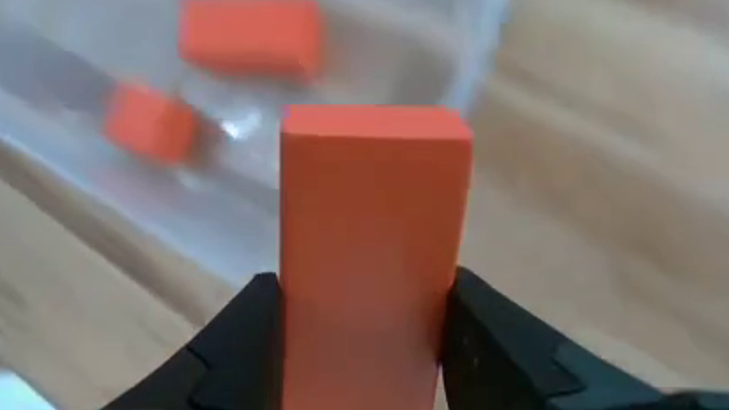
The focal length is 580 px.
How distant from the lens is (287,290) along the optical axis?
0.10 meters

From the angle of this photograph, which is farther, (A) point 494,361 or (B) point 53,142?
(B) point 53,142

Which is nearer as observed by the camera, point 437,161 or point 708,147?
point 437,161

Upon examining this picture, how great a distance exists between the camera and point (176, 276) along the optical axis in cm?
29.3

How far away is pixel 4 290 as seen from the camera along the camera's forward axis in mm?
319

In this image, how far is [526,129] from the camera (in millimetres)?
259

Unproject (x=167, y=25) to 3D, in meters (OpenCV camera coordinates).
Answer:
(-0.109, -0.099, 0.305)

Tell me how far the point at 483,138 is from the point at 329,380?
179 mm

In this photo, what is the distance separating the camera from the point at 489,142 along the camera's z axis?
26.2cm

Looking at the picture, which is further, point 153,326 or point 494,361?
point 153,326

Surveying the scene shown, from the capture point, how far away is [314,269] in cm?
9.6

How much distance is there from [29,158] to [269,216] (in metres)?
0.16

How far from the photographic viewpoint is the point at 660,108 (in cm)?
24.8

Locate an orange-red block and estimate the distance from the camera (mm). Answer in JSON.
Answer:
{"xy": [374, 267], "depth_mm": 96}

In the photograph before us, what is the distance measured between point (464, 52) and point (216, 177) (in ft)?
0.45

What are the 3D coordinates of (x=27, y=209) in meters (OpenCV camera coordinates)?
(-0.200, 0.003, 0.319)

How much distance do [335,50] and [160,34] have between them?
0.10m

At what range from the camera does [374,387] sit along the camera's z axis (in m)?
0.10
